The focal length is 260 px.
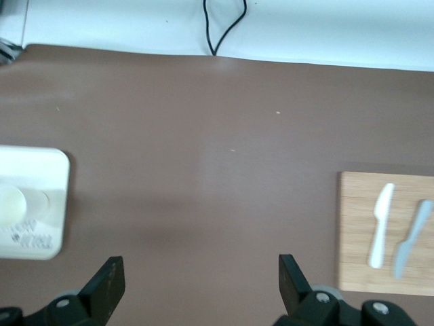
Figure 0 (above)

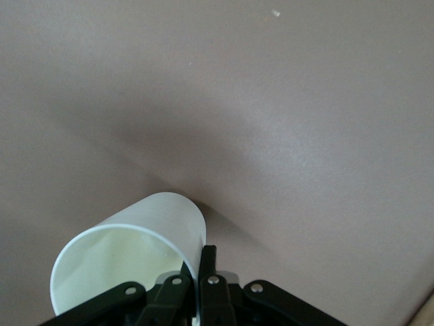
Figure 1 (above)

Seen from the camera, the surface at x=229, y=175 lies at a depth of 20.5 cm.
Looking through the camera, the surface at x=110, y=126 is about 20.3 cm away.
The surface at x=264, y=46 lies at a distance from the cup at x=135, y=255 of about 18.1 cm.
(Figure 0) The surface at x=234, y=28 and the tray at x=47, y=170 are 50.4 cm apart.
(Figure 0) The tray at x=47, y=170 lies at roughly 54.2 cm from the camera.
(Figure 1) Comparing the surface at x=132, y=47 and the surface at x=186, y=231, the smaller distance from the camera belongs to the surface at x=186, y=231.
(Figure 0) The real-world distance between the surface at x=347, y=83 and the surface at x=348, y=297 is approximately 44.7 cm.
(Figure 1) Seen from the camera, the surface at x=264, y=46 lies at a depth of 19.4 cm.
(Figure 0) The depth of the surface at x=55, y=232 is 53.0 cm.
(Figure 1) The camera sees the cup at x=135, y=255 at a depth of 19.3 cm.
